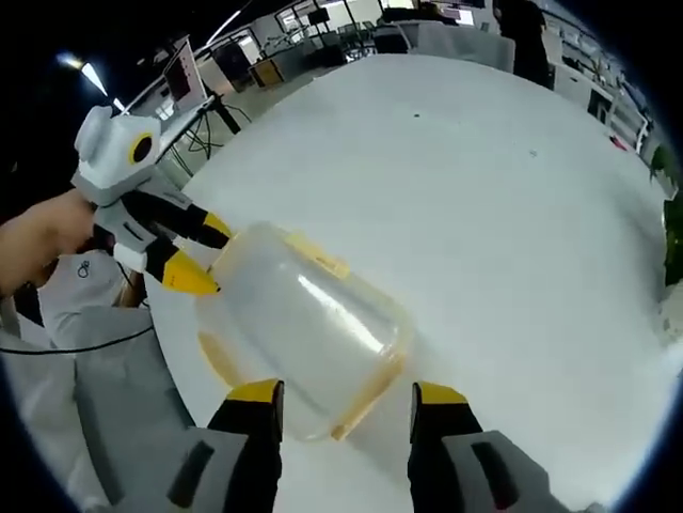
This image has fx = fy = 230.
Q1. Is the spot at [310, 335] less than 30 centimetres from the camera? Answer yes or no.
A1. Yes.

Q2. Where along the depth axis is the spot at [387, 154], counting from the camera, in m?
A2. 0.286 metres.

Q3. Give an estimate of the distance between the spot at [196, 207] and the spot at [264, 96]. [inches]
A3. 180.5 inches.

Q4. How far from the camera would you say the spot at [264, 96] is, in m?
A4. 3.092 metres.

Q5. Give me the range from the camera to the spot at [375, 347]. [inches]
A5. 7.4 inches.

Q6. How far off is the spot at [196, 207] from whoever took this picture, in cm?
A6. 18.6 centimetres.

